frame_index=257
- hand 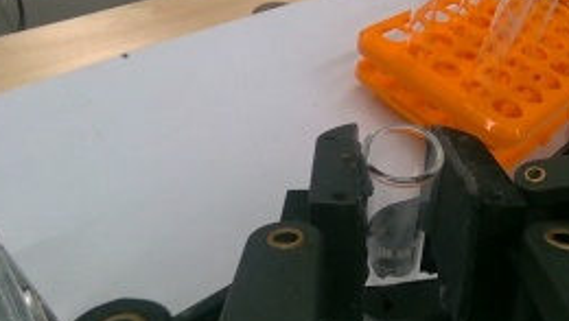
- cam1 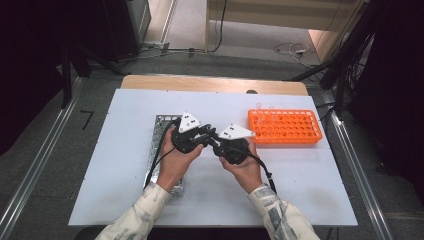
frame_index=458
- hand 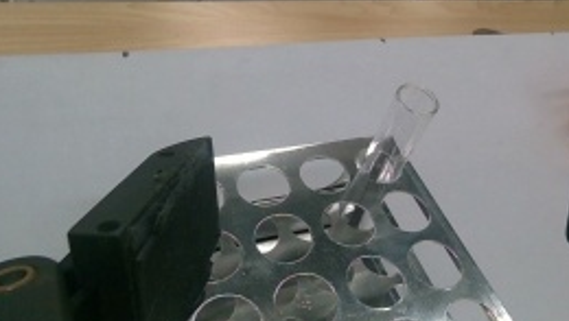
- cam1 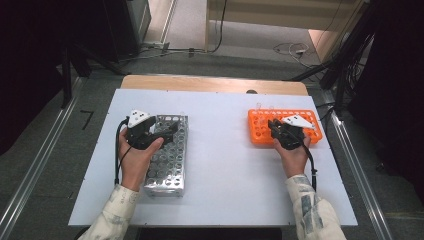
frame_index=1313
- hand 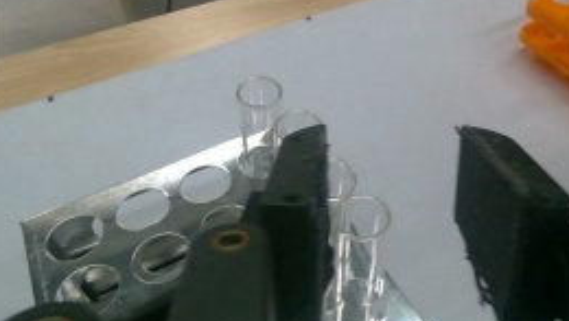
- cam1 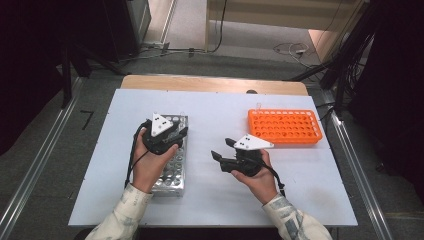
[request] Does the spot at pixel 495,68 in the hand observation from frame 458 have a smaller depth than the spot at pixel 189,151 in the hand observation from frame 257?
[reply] no
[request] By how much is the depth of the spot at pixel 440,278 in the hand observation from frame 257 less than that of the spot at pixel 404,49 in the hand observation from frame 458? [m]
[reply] 0.300
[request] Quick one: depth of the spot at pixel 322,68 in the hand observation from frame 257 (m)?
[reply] 0.355
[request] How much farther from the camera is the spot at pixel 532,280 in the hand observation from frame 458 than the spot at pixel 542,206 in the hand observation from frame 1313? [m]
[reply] 0.171
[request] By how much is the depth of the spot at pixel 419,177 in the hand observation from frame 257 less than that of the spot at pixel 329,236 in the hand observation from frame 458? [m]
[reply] 0.068
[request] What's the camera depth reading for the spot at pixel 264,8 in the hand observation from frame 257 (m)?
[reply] 0.453
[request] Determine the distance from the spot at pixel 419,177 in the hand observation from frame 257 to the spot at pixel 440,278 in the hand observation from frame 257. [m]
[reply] 0.020
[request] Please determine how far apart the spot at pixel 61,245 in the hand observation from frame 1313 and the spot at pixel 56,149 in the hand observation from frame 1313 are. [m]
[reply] 0.158
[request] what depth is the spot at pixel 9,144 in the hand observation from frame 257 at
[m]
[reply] 0.293
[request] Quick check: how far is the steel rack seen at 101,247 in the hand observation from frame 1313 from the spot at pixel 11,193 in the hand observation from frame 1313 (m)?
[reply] 0.152
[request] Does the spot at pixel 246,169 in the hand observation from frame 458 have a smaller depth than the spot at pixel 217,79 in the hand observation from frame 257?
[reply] yes
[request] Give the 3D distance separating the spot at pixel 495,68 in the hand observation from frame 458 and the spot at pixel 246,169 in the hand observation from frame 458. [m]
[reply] 0.299
